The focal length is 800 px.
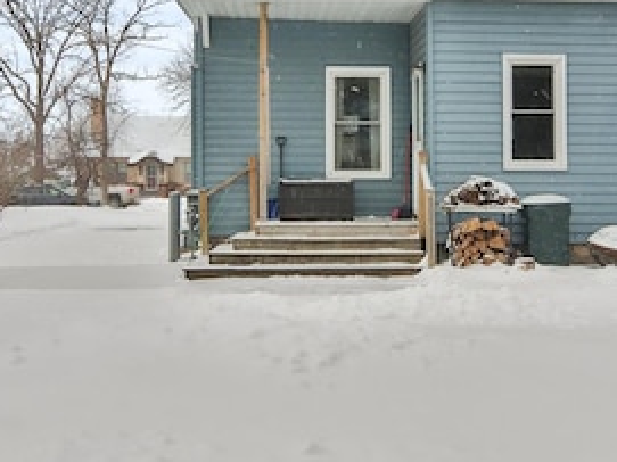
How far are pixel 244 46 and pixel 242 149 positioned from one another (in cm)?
133

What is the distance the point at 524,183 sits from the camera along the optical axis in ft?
31.0

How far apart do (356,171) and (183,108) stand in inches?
1356

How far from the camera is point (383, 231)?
908 centimetres

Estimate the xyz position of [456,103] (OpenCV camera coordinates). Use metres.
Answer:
(1.75, -1.51, 9.22)

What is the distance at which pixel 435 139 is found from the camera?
923 centimetres

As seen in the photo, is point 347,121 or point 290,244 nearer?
point 290,244

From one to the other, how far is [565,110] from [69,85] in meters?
29.4

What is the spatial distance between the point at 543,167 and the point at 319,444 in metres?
6.75

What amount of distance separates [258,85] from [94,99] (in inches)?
1085

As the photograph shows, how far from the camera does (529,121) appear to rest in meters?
9.48

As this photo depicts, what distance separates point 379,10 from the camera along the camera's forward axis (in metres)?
9.67

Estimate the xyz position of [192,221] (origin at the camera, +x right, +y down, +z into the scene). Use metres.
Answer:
(-1.45, -0.14, 10.09)

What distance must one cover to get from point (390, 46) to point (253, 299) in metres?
4.85

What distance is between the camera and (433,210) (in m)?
8.43

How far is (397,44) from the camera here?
34.2ft

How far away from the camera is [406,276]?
8278mm

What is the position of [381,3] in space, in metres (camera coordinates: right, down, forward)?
(0.87, -2.73, 9.24)

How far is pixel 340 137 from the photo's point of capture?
10511mm
